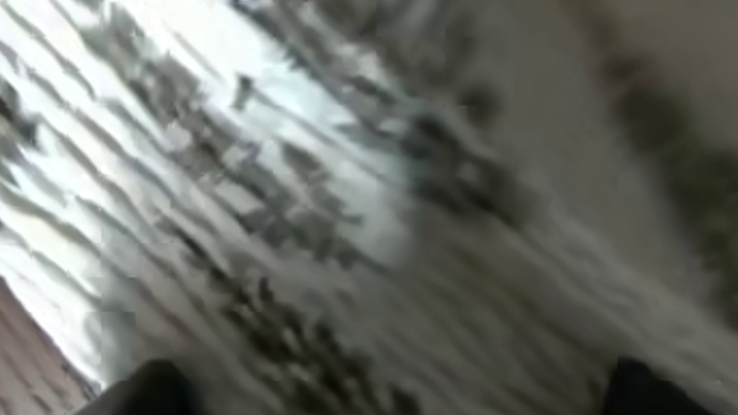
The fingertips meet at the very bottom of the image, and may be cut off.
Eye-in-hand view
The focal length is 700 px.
end effector lateral offset to the thin fabric at x=427, y=82 (centimeters) = right by 0.8
the thin fabric at x=427, y=82 distance to camera (centimeters) = 10.5
